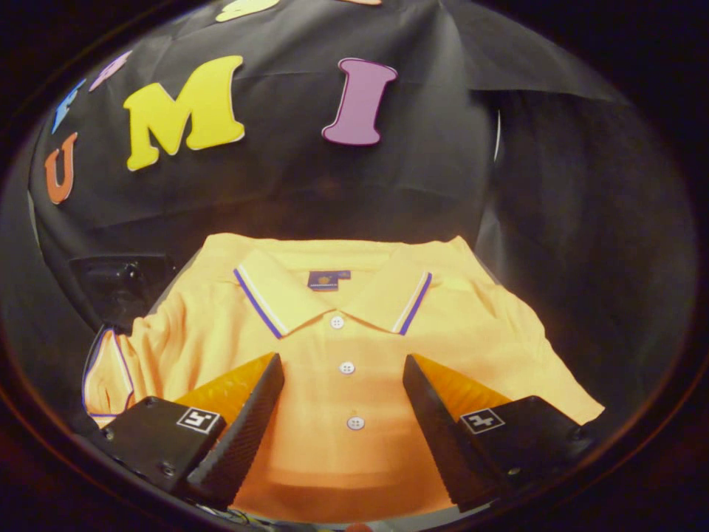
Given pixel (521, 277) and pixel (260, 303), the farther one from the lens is pixel (521, 277).
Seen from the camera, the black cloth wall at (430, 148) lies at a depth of 0.51 meters.
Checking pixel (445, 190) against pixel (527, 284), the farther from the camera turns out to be pixel (445, 190).
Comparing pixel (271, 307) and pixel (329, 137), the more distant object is pixel (329, 137).
